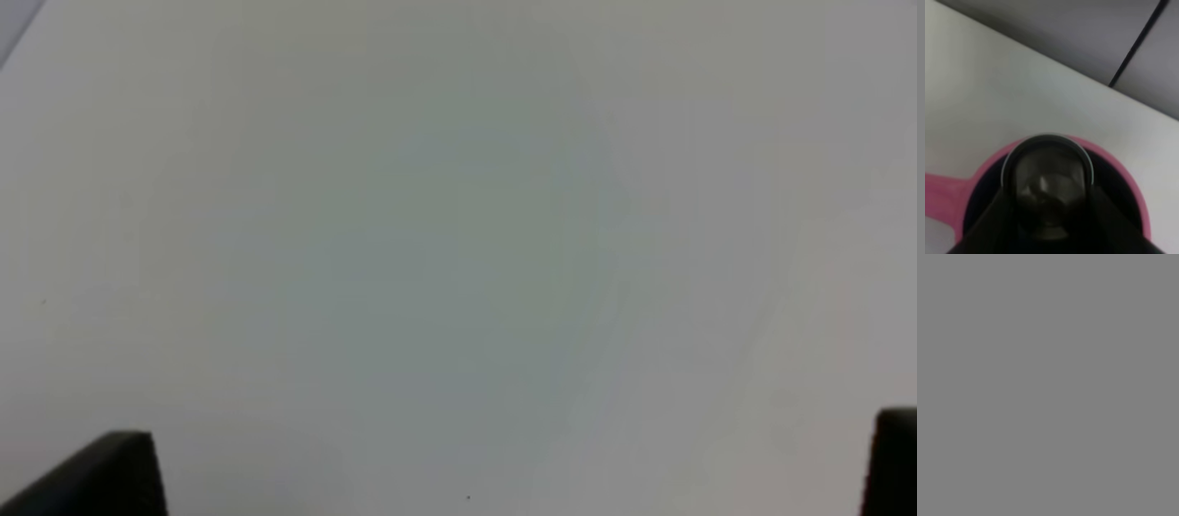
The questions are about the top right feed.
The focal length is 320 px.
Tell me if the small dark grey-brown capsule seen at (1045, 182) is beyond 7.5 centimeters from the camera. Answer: yep
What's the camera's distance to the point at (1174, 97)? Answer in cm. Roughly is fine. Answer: ~22 centimeters
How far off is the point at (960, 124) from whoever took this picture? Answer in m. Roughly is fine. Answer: ~0.22 meters
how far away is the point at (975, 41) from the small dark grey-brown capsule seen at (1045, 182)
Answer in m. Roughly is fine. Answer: ~0.17 meters
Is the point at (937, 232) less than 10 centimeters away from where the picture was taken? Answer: nope
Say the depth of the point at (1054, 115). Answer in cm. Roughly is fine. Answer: ~23 centimeters
